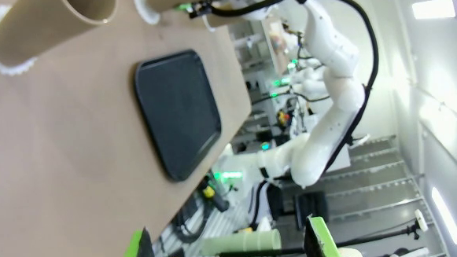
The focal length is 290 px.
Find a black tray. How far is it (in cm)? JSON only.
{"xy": [175, 95], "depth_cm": 64.8}
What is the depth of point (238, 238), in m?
0.845
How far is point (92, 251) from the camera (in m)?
0.357
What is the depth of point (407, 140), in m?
3.781
